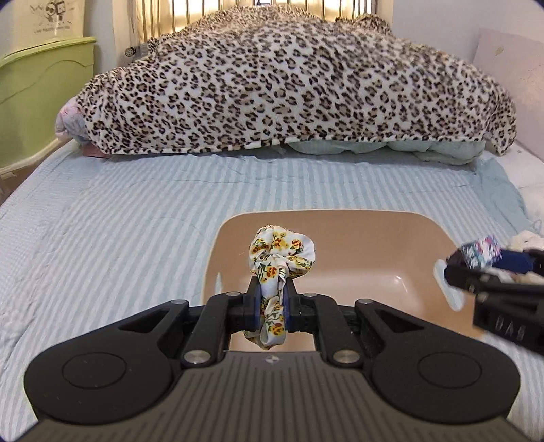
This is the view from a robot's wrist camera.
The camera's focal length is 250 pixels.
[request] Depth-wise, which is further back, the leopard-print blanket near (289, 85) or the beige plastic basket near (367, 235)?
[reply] the leopard-print blanket
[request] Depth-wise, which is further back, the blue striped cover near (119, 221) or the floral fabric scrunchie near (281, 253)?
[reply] the blue striped cover
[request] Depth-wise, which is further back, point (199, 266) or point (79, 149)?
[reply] point (79, 149)
